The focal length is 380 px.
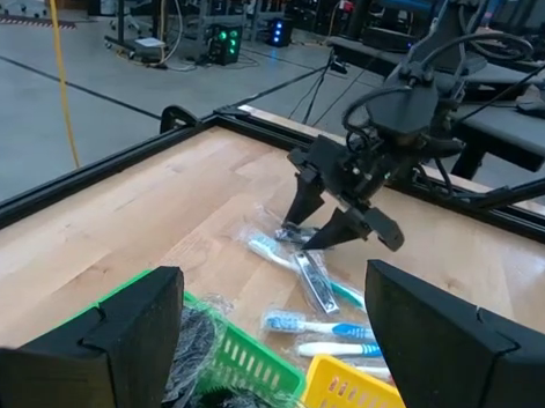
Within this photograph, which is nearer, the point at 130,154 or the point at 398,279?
the point at 398,279

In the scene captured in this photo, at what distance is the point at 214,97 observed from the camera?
11.946 ft

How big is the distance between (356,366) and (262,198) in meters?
0.278

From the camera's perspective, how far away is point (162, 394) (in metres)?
0.085

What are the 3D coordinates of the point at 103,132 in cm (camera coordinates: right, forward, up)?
(-118.3, 251.8, 50.2)

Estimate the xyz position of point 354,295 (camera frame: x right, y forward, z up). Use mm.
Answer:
(88, 414, -99)

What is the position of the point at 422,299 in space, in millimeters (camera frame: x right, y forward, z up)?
(31, 81, -20)

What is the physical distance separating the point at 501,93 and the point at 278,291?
1096mm

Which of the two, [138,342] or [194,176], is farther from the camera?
[194,176]

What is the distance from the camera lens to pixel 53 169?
200.8 centimetres

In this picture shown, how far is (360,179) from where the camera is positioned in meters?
0.438

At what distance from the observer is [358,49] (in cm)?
120.0

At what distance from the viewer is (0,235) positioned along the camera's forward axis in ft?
1.193

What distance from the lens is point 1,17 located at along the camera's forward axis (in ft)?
15.075

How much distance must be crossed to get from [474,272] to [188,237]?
0.376 meters

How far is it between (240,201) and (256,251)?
4.27 inches

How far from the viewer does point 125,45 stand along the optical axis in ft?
13.867

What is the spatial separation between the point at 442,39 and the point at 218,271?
0.361 metres

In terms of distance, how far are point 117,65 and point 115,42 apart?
0.652 meters

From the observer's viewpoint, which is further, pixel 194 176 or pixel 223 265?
pixel 194 176

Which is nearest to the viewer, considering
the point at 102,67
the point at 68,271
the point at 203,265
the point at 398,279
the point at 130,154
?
the point at 398,279

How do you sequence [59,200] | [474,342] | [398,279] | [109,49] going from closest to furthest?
[474,342], [398,279], [59,200], [109,49]

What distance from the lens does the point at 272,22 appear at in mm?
5686
